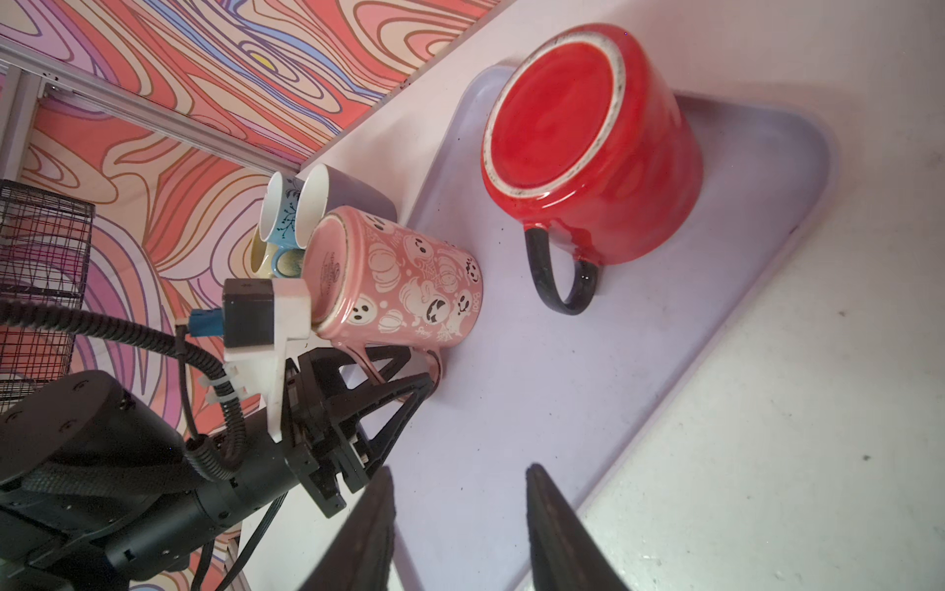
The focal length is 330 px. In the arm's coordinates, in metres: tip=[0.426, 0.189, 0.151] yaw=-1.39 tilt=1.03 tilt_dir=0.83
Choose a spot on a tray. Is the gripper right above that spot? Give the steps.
Tray: pixel (556, 384)
Spot straight below the gripper: (619, 440)
Gap right in the picture ~ -0.034 m
Gap up in the picture ~ 0.030 m
Picture right, in the arm's axes = (cos(yaw), sin(yaw)) = (cos(-1.39), sin(-1.39)) = (0.180, -0.984)
Picture up, in the arm's axes = (-sin(yaw), cos(yaw)) = (0.984, 0.180)
Move = gap right * picture right + gap up * picture up = -0.034 * (0.180, -0.984) + 0.030 * (0.984, 0.180) = (0.023, 0.039) m
Target = tip + move = (0.426, 0.189) + (0.023, 0.039) = (0.449, 0.228) m
Distance to move = sqrt(0.023**2 + 0.039**2) = 0.045 m
Lined up (within 0.02 m)? 0.045 >= 0.02, so no
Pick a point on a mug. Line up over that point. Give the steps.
Mug: pixel (592, 156)
Spot straight below the gripper: (619, 440)
Gap right in the picture ~ 0.036 m (as if seen from straight overhead; perspective puts the point's pixel left of the landing spot)
Gap up in the picture ~ 0.106 m
Picture right, in the arm's axes = (cos(yaw), sin(yaw)) = (cos(-1.39), sin(-1.39)) = (0.180, -0.984)
Picture up, in the arm's axes = (-sin(yaw), cos(yaw)) = (0.984, 0.180)
Move = gap right * picture right + gap up * picture up = 0.036 * (0.180, -0.984) + 0.106 * (0.984, 0.180) = (0.111, -0.016) m
Target = tip + move = (0.426, 0.189) + (0.111, -0.016) = (0.537, 0.173) m
Distance to move = sqrt(0.111**2 + (-0.016)**2) = 0.112 m
Lined up before the move (within 0.02 m)? 0.112 >= 0.02, so no
